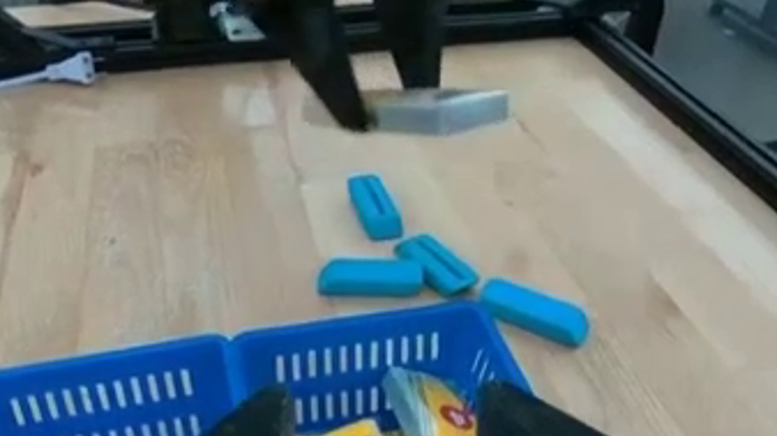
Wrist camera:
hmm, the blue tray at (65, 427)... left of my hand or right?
left
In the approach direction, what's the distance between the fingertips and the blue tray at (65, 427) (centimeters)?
roughly 18.4 centimeters
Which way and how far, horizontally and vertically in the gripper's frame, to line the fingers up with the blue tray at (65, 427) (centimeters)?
11.7 centimeters to the left, 11.6 centimeters down
